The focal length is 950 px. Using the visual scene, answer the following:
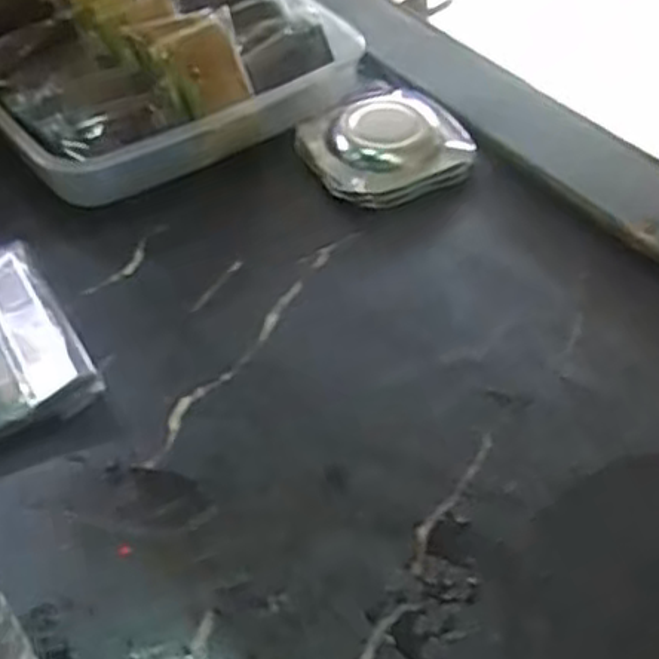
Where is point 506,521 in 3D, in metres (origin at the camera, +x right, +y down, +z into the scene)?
(0.089, 0.096, 0.489)

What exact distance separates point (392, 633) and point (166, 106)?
0.392 m

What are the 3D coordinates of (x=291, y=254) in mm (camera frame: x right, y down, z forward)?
(-25, -49, 616)

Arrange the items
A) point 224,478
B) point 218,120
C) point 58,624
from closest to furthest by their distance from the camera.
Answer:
point 58,624, point 224,478, point 218,120

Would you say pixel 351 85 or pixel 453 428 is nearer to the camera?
pixel 453 428

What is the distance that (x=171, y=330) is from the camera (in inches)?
22.64

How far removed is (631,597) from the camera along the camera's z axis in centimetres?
46.1

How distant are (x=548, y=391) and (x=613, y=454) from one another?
0.052 m

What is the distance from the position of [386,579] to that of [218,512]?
9.1 centimetres

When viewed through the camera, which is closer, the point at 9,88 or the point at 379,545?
the point at 379,545

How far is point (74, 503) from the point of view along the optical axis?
0.488 meters

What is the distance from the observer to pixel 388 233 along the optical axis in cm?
63.6

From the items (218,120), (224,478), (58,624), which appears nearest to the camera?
(58,624)

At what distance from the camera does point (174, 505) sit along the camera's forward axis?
49.1 cm

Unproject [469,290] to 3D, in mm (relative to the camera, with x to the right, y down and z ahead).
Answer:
(87, -25, 595)

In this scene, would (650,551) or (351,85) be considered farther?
(351,85)

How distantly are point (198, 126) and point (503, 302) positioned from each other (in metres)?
0.238

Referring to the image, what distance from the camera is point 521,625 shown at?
0.453 m

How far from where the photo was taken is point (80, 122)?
0.652 metres

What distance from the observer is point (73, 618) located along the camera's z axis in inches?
17.74

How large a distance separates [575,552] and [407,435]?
0.334 ft

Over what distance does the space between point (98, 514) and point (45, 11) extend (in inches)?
16.63

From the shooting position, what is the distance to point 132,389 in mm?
542
